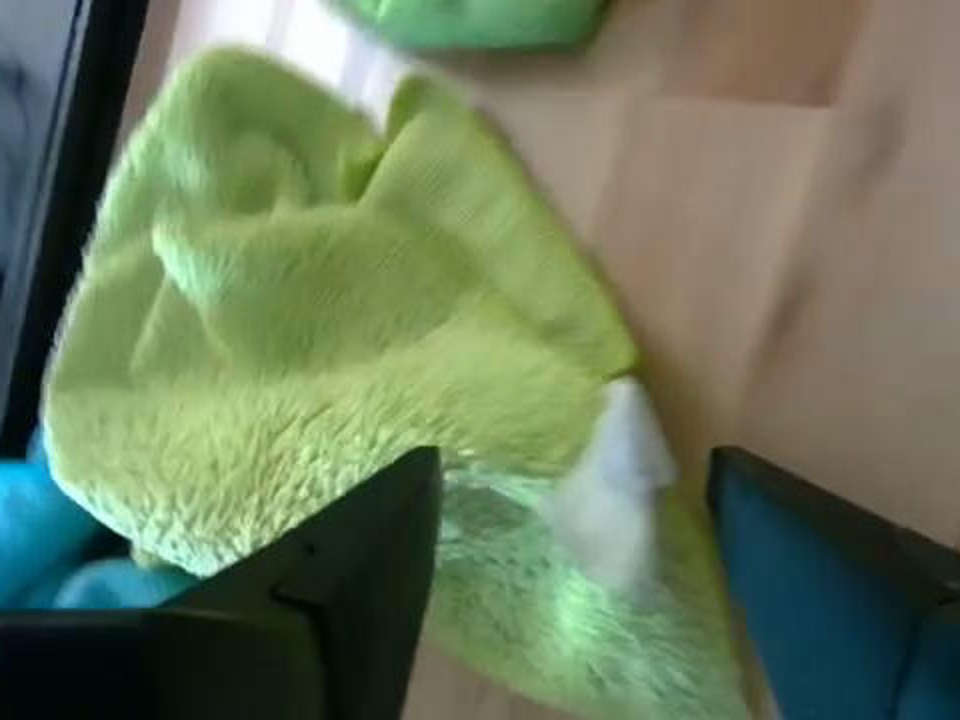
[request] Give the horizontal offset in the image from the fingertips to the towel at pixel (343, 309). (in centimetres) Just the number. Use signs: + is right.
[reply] -5.7
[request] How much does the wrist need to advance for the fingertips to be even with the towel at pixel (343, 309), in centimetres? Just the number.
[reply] 6.3
